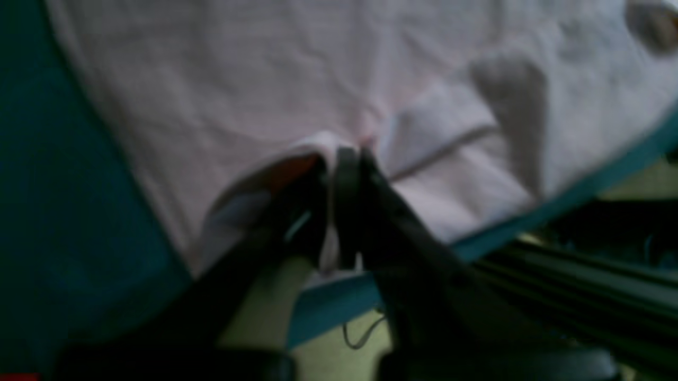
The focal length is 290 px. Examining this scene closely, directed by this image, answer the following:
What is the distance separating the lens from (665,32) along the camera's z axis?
21.8 cm

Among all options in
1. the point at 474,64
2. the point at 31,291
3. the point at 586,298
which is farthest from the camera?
the point at 586,298

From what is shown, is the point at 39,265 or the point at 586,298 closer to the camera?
the point at 39,265

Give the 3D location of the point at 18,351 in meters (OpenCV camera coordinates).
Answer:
(-0.153, 0.074, 0.131)

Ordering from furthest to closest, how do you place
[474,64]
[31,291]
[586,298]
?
[586,298], [474,64], [31,291]

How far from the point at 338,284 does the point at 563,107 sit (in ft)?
0.64

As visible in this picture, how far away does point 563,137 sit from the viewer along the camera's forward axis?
19.8 cm

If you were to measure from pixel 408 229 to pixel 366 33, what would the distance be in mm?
130

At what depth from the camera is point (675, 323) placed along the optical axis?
0.633 ft

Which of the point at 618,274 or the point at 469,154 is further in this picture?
the point at 618,274

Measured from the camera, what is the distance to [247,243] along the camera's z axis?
73 mm

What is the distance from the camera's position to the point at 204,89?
0.14 m

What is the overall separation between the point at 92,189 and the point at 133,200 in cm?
1.8

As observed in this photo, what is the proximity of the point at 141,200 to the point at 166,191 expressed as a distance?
0.042 feet

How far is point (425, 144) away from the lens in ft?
0.54

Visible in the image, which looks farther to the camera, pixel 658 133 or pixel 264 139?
pixel 658 133

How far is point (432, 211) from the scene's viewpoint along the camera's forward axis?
163 mm

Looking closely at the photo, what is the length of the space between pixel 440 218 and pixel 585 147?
0.13 metres

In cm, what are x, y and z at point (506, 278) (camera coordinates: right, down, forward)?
(18.1, 9.5, 32.1)

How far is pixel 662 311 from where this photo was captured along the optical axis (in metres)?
0.20

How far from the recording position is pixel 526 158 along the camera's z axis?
0.19 meters

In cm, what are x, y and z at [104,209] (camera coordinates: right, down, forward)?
(-11.5, 0.8, 13.7)

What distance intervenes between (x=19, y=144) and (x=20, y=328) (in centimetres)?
8.6
